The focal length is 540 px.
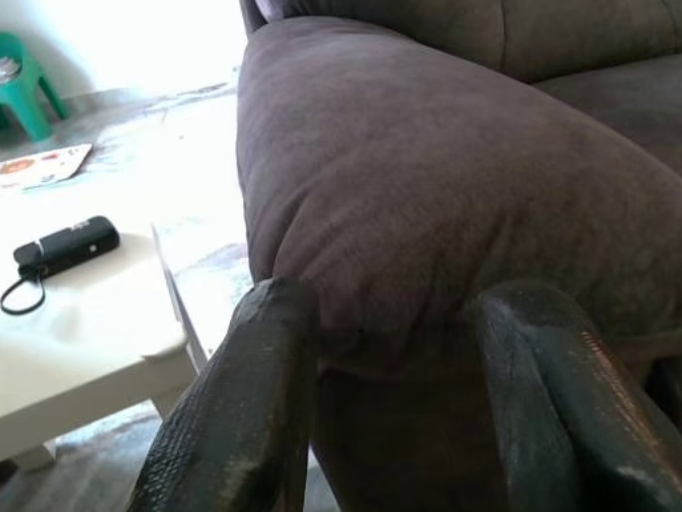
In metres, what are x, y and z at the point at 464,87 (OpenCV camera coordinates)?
(0.074, -0.101, 0.319)

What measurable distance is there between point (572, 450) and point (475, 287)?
0.549 feet

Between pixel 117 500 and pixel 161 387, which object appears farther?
pixel 117 500

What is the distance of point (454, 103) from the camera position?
29.0 centimetres

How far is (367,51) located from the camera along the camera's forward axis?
0.42m

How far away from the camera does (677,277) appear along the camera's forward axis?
0.805ft

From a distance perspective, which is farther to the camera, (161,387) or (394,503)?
(161,387)

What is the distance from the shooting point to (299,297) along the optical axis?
0.292 ft

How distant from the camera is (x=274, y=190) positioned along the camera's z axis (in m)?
0.28

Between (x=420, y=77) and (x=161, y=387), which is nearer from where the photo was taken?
(x=420, y=77)

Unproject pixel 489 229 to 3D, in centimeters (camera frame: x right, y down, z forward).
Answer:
(6.3, -1.1, 22.4)

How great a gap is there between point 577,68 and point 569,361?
2.677 ft

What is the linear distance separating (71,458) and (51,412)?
0.47 m

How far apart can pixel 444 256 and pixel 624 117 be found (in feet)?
1.47

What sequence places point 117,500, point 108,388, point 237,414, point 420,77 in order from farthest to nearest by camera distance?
point 117,500
point 108,388
point 420,77
point 237,414

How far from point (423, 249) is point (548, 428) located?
15.9 cm

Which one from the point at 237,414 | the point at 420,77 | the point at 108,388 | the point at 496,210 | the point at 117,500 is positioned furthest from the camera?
the point at 117,500

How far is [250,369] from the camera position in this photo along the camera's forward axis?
0.07 meters

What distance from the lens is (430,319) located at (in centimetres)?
22.5

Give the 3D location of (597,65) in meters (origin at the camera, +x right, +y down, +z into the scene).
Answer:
(0.376, -0.279, 0.771)

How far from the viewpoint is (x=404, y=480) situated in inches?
13.27

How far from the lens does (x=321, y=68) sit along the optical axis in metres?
0.40

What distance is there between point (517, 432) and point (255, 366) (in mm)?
40
